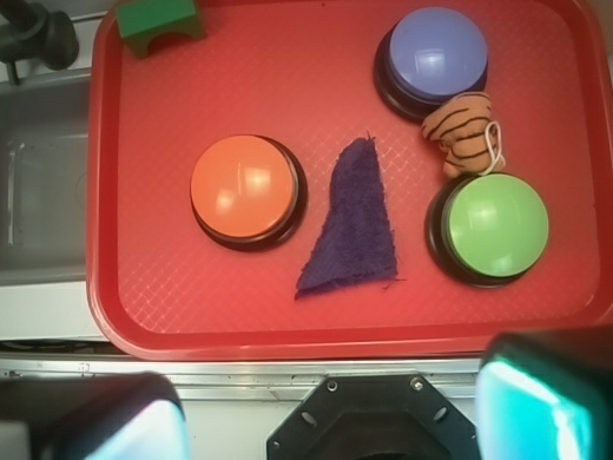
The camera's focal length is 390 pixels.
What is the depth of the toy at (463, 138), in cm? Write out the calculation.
Actual span ≈ 5.3 cm
Opposite edges: (453, 98), (473, 173)
Span in pixels = sqrt((473 - 453)^2 + (173 - 98)^2) = 78 px
Depth = focal length * actual span / span in pixels = 390 * 5.3 / 78 = 26.5 cm
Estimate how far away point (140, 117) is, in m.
0.31
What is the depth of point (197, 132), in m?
0.30
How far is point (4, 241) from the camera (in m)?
0.30
